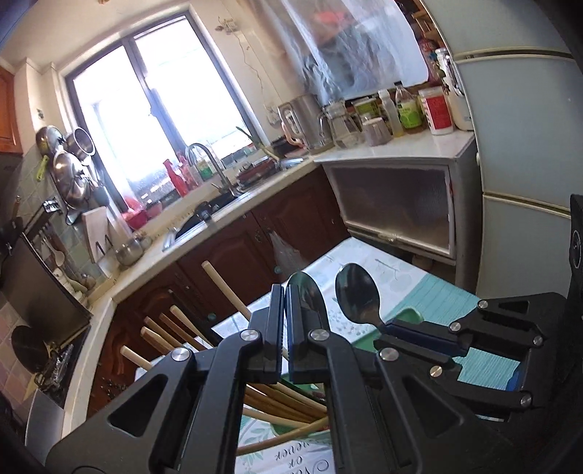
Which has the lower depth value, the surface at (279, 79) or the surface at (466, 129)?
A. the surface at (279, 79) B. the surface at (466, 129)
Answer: B
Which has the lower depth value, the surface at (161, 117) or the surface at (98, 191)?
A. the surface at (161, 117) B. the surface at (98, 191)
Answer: B
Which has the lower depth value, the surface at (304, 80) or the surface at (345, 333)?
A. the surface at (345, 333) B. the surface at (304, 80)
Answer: A
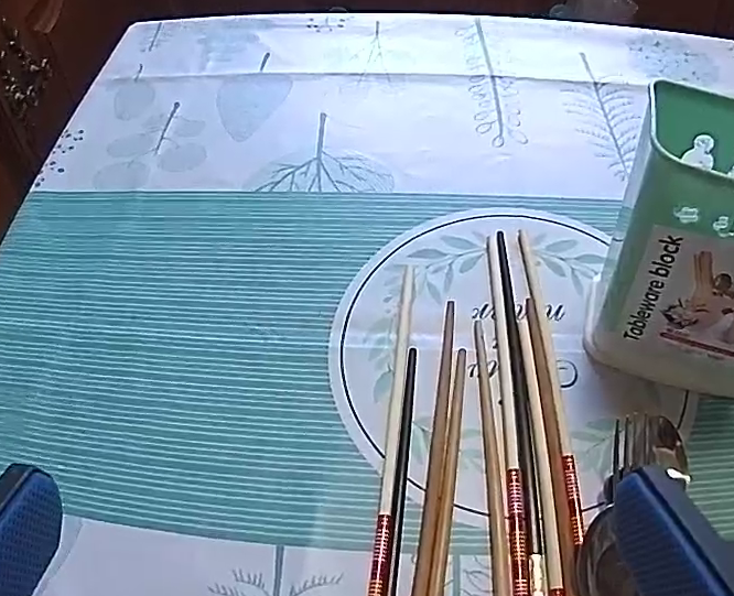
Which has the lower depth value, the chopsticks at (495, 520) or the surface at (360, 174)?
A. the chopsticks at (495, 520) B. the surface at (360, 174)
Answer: A
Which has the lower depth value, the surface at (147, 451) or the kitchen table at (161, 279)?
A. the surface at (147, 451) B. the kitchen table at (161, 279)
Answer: A
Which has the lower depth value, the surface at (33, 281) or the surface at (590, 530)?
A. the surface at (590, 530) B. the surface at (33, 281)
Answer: A
